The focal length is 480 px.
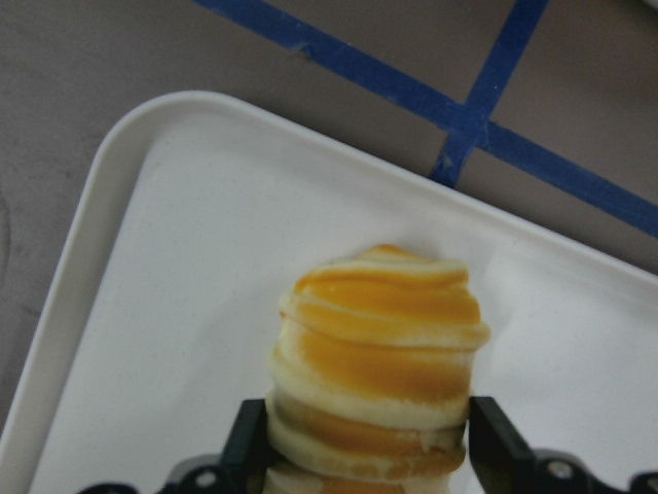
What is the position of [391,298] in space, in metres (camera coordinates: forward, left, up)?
(0.132, -0.017, -0.014)

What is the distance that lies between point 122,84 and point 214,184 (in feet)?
0.14

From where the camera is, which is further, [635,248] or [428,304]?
[635,248]

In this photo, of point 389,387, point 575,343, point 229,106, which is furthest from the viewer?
point 575,343

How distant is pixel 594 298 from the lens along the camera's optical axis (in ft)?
0.55

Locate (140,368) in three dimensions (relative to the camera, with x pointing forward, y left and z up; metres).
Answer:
(0.167, 0.067, -0.042)

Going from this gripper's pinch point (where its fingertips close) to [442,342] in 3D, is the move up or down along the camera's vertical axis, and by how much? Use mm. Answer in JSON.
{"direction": "up", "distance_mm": 32}

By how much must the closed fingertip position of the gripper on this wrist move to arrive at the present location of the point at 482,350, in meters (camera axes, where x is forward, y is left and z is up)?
(0.009, -0.042, 0.021)

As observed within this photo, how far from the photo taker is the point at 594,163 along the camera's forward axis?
0.16 meters

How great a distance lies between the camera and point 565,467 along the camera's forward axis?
0.349 feet

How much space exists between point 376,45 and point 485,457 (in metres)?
0.13

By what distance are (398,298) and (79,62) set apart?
0.415 feet

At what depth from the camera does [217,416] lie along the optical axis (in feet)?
0.56

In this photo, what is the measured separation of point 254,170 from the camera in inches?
6.23

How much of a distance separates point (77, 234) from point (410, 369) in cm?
11.0

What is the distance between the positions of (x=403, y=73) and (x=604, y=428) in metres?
0.15

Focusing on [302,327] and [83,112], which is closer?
[302,327]

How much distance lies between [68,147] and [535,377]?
179 mm

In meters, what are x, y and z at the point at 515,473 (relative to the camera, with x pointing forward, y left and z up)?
(0.113, -0.044, -0.054)

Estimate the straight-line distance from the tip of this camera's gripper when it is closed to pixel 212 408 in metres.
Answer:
0.06

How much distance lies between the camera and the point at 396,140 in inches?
6.34

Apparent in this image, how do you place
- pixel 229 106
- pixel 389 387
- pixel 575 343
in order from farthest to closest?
pixel 575 343 → pixel 229 106 → pixel 389 387

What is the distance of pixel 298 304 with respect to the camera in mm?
135

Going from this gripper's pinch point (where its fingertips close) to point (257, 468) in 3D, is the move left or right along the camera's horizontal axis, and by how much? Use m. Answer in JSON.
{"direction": "left", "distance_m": 0.032}

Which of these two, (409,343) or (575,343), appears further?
(575,343)

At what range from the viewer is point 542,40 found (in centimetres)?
15.8

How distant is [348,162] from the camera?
0.16 meters
